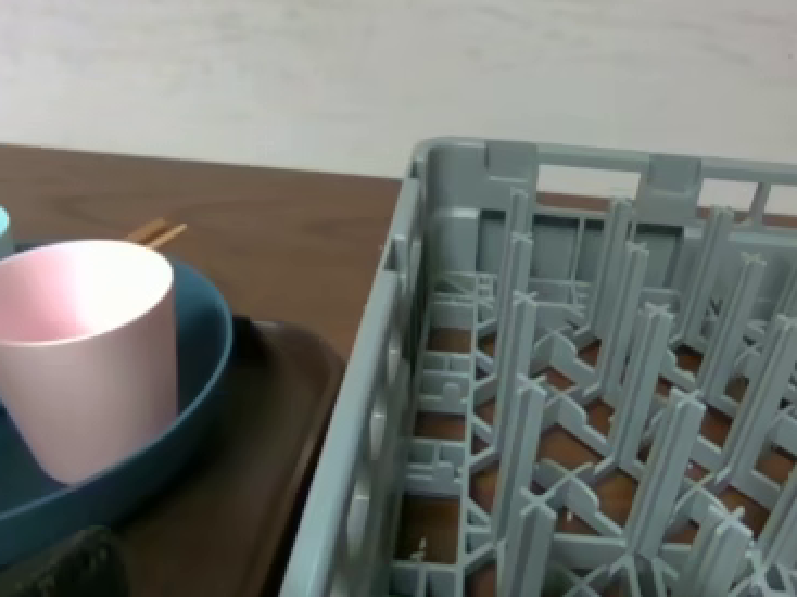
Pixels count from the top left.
Q: If the camera were level and pointing due north, would the brown tray seen at (209, 537) be toward the east or west?
A: West.
Q: To keep a napkin apart from the brown tray seen at (209, 537), which side of the photo, right or left, should it be placed on?
A: Right.
